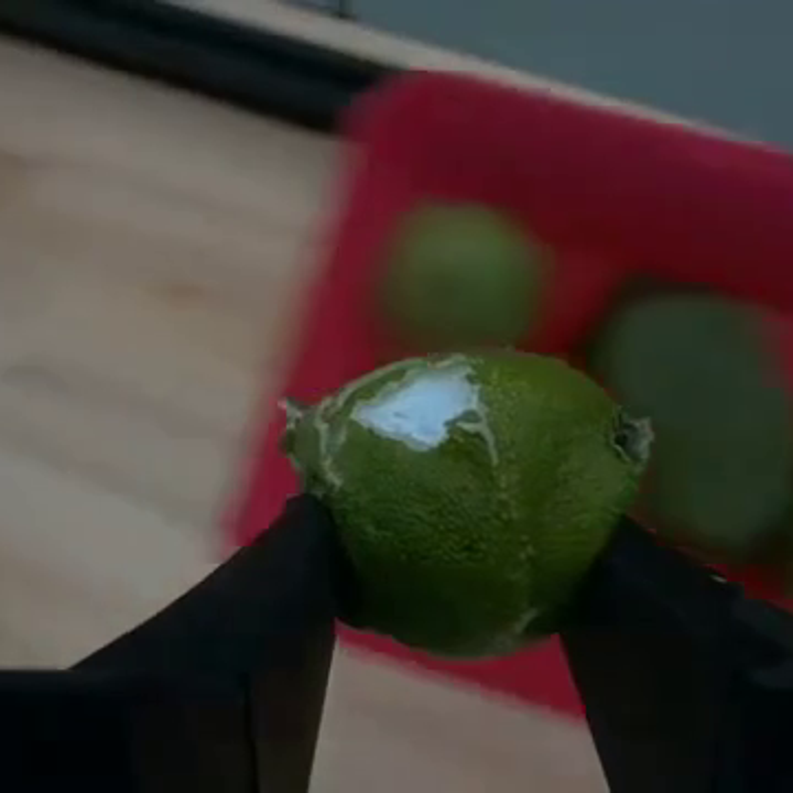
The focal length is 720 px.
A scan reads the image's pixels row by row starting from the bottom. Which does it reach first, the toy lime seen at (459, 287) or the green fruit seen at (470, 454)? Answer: The green fruit
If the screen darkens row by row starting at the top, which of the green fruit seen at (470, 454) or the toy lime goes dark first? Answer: The toy lime
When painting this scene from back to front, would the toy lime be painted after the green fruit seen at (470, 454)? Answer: No
